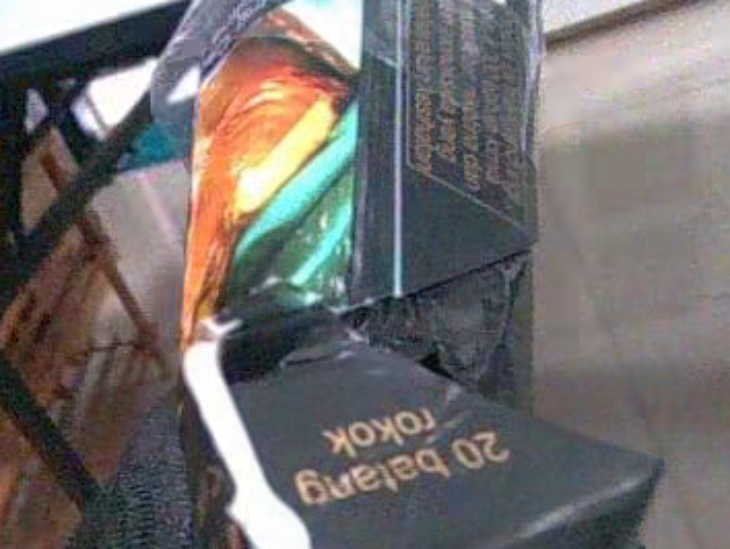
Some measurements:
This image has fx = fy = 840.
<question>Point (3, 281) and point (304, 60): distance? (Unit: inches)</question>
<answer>29.5 in.</answer>
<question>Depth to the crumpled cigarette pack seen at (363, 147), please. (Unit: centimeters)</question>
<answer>7.7 cm.</answer>
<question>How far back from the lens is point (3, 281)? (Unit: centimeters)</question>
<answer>75.4 cm.</answer>
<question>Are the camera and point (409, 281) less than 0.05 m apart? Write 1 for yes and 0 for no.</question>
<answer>0</answer>
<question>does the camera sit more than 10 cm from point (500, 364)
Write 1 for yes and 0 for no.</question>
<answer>0</answer>
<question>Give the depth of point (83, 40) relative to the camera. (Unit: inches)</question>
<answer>17.0 in.</answer>
